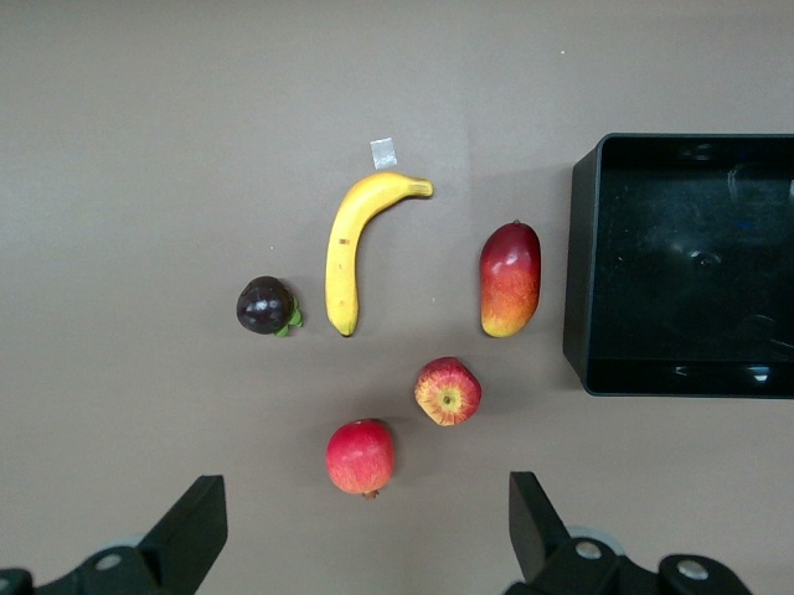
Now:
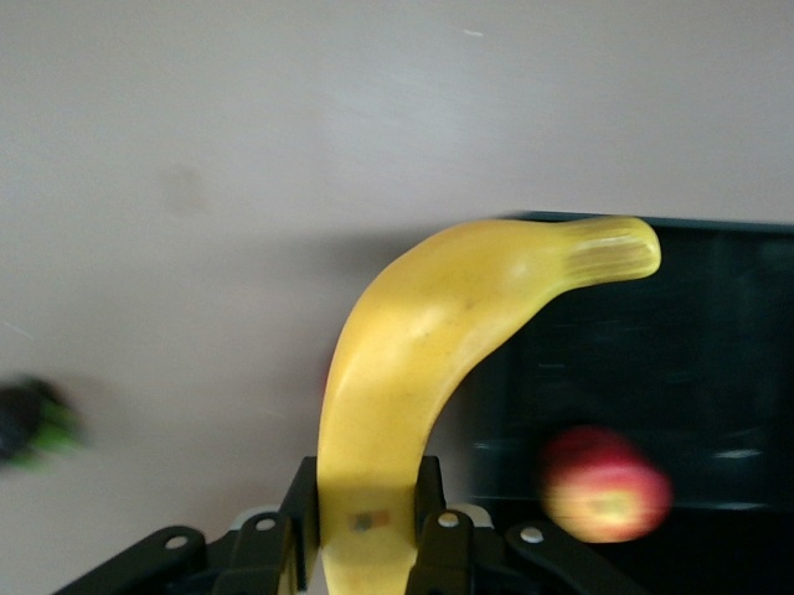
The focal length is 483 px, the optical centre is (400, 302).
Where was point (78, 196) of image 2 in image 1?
[319, 157]
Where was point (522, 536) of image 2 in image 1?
on the gripper
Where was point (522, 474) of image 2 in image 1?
[603, 340]
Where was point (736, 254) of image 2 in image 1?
[735, 180]
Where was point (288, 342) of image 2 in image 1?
[446, 249]
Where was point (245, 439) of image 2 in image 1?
[413, 320]
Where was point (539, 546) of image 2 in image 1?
on the gripper
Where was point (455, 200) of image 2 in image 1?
[554, 152]
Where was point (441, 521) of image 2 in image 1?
on the gripper
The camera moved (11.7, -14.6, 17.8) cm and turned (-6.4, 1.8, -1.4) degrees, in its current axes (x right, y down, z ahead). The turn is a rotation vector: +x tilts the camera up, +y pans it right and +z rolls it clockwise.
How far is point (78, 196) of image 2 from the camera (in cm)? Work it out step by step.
Same point in image 1: (319, 157)
Lens distortion: small
Corrected for the turn = (319, 157) rotated by (6.4, -1.8, 1.4) degrees = (304, 93)
Shift in x = 304 - 78 = 226 px
Pixels from centre = 304 - 400 = -96 px
Depth = (focal length × move right - pixels from centre × move ahead) / shift = (483 × 11.7 - (-96) × 17.8) / 226 = (5651.1 - (-1708.8)) / 226 = 7359.9 / 226 = 32.6 cm
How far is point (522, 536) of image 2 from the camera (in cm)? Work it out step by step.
Same point in image 1: it moves with the camera, so can't triangulate
Depth ≈ 10.9 cm
